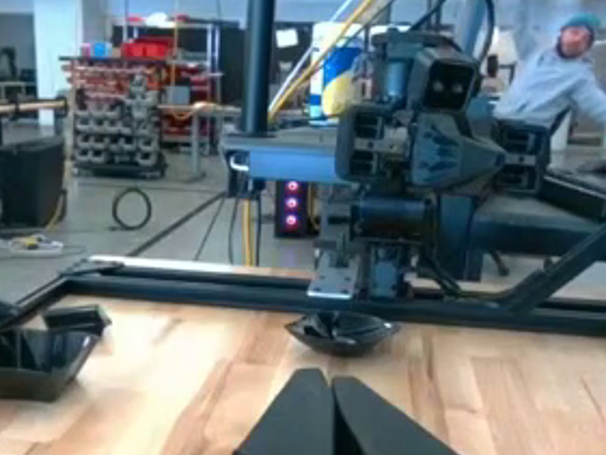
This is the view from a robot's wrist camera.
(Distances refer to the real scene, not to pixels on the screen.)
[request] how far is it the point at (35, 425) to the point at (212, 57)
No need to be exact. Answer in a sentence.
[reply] Measured point to point, the point at (35, 425) and the point at (212, 57) are 147 inches apart.
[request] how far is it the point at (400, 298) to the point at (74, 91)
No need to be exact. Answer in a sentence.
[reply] Measured point to point, the point at (400, 298) and the point at (74, 91) are 145 inches apart.
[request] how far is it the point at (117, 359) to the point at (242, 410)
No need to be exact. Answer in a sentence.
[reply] Measured point to point, the point at (117, 359) and the point at (242, 410) are 4 inches apart.
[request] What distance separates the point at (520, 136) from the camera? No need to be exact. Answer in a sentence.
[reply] The camera is separated from the point at (520, 136) by 42 inches.
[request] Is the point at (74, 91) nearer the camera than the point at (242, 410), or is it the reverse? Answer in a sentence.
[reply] Comparing the point at (74, 91) and the point at (242, 410), the smaller distance from the camera belongs to the point at (242, 410).
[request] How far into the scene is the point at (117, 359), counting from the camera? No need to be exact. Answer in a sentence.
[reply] The z-distance from the camera to the point at (117, 359) is 18 inches.
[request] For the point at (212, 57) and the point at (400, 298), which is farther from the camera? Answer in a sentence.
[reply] Comparing how far the point at (212, 57) and the point at (400, 298) are from the camera, the farther is the point at (212, 57).
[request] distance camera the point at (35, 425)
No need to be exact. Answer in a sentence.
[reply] The camera sees the point at (35, 425) at a depth of 15 inches.
